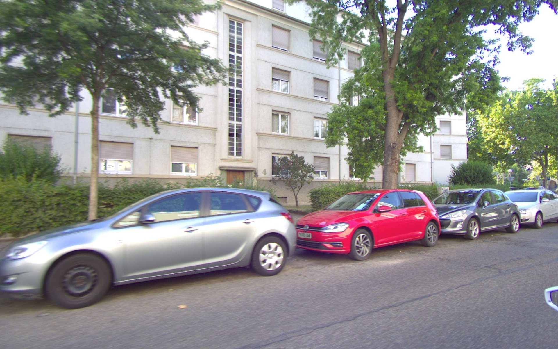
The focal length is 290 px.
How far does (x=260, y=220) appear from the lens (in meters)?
4.84

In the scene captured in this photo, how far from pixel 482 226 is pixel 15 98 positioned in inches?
584

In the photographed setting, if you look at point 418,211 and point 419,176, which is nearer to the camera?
point 418,211

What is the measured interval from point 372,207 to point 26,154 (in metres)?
11.6

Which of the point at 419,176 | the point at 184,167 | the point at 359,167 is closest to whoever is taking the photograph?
the point at 359,167

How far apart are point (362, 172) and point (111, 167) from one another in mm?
13960

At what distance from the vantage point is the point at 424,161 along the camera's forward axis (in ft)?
97.3

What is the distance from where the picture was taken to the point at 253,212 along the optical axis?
4862 mm

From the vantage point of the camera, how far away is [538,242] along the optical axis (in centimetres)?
754

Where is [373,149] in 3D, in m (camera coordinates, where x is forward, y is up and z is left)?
(16.47, 1.51, -5.32)

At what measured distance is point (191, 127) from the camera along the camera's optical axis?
17.5 meters

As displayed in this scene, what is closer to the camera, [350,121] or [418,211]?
[418,211]

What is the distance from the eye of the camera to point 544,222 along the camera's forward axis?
11.7m

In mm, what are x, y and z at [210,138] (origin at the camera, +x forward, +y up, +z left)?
(18104, 2349, 4457)

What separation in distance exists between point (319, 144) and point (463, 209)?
47.9 ft

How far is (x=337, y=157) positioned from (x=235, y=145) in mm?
8743

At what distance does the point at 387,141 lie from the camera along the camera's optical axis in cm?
1415

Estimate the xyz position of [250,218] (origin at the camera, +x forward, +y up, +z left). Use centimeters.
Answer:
(472, -66, 50)

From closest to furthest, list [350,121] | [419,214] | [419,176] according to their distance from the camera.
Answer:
[419,214] < [350,121] < [419,176]

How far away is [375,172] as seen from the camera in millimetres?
26088

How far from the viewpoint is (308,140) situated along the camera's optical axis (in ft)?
72.3

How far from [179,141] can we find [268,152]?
19.8ft

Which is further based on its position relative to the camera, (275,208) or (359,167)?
(359,167)
